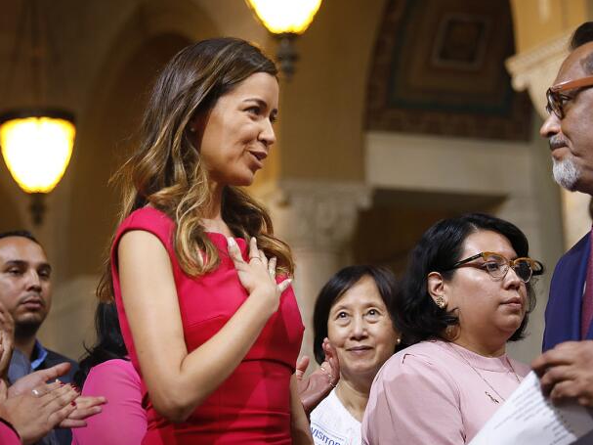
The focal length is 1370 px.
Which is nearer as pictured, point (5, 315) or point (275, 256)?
point (275, 256)

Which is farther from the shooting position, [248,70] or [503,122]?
[503,122]

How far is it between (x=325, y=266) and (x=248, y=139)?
7273 mm

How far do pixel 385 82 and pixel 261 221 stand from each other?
25.0 ft

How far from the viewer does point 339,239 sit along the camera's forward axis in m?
9.93

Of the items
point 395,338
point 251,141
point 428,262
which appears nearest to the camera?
point 251,141

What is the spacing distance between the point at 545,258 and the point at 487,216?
6.87 m

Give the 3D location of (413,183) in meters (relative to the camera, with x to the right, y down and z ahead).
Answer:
(0.88, -0.30, 10.38)

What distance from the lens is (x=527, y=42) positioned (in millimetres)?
7636

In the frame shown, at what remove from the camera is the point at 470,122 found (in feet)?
35.3

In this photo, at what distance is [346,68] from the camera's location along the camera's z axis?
1008cm

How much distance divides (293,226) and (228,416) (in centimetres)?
730

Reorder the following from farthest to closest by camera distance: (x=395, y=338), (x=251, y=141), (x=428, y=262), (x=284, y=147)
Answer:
(x=284, y=147)
(x=395, y=338)
(x=428, y=262)
(x=251, y=141)

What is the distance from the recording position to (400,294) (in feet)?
12.8

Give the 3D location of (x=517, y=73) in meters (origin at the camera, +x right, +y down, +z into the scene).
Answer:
(1.22, -0.82, 7.61)

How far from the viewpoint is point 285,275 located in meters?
2.75

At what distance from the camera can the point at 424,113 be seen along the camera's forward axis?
10.5 meters

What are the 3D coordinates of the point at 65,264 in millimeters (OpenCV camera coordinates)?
(-2307, 422, 13632)

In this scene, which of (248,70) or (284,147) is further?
(284,147)

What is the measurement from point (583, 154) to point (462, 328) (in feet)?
3.80

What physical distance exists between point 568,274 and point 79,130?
1106 centimetres

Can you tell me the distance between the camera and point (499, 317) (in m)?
3.72

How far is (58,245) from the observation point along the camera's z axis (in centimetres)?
1379
